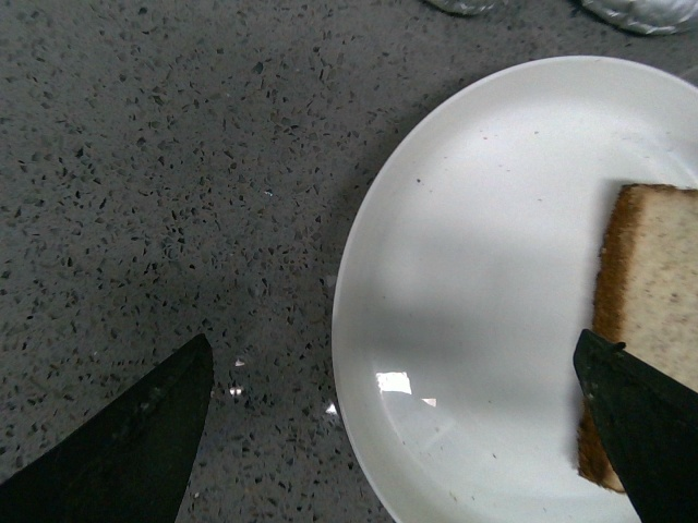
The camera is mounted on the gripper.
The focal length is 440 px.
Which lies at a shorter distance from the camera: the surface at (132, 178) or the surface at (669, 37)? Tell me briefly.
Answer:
The surface at (132, 178).
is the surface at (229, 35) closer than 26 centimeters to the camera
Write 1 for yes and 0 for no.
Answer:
1
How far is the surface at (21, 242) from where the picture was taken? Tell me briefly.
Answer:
Around 13.2 centimeters.
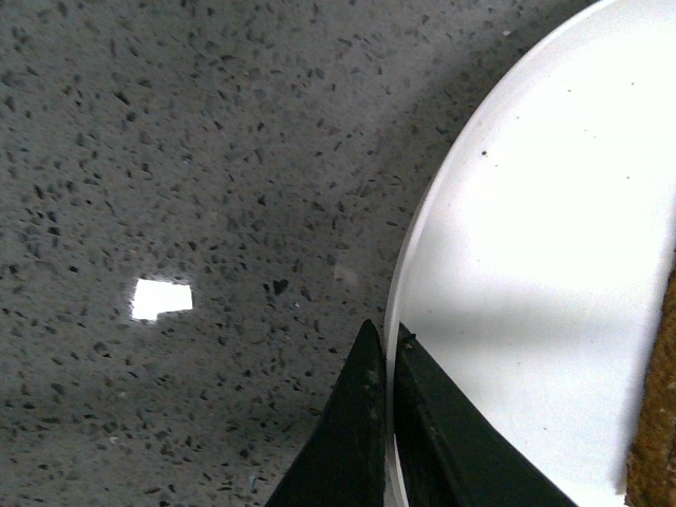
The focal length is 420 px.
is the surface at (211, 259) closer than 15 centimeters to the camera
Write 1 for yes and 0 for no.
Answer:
1
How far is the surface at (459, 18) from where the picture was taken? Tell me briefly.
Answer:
Around 10.6 centimeters.
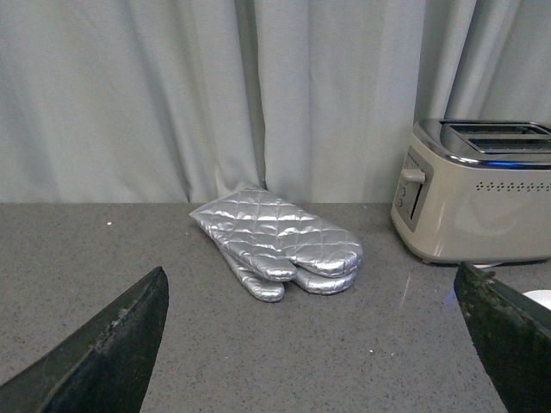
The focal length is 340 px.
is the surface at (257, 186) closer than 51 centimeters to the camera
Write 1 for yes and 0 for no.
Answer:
0
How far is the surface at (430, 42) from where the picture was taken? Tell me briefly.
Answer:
Around 54.6 centimeters.
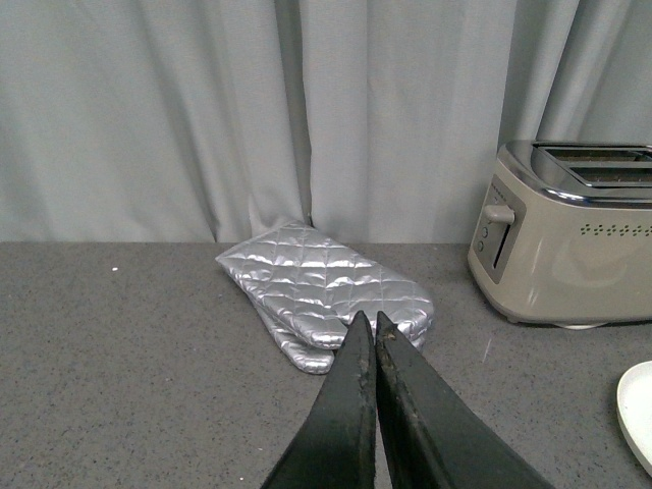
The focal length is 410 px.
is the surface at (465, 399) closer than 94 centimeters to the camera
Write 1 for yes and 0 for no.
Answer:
1
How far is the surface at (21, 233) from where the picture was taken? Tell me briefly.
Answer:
Around 62.3 centimeters.
